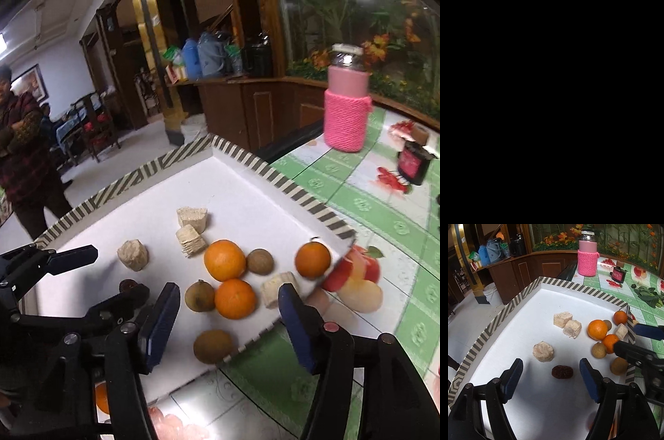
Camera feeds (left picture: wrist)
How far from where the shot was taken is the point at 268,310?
0.145m

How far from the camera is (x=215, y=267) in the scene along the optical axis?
15.5cm

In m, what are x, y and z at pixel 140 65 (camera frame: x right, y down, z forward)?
(-1.807, -3.524, 3.496)

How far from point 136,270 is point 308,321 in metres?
0.162

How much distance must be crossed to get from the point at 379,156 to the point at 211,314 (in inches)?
14.62

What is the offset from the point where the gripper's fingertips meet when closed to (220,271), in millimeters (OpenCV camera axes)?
(-6, -6, 28)

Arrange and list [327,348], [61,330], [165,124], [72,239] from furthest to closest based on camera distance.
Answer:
[165,124] → [72,239] → [61,330] → [327,348]

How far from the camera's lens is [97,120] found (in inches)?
85.78

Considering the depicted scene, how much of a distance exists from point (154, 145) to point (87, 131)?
0.997 meters

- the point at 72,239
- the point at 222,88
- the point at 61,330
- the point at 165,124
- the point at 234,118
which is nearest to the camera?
the point at 61,330

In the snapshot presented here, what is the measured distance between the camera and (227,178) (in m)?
0.255

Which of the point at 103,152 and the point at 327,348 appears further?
the point at 103,152

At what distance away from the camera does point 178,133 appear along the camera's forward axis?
197.7cm

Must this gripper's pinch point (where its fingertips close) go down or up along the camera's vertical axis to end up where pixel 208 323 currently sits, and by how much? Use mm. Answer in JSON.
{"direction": "down", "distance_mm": 35}

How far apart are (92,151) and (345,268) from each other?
3.251 m

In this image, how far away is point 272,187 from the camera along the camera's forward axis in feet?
0.697

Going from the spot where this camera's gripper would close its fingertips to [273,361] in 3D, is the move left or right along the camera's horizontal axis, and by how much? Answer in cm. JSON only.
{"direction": "right", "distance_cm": 3.2}

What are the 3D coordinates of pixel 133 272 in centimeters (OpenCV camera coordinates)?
(-8.5, 5.0, 18.7)

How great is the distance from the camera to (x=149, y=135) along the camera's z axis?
2754 mm

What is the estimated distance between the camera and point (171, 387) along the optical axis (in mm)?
114

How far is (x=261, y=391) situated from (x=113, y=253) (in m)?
0.193

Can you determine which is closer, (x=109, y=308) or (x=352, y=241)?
(x=109, y=308)

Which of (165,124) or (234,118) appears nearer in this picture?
(234,118)

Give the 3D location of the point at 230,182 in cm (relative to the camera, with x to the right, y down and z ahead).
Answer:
(1.2, -4.6, 25.0)

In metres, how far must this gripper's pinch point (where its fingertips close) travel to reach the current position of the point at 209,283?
0.046

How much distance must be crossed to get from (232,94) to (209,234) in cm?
126.5

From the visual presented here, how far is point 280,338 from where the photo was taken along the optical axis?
13.4cm
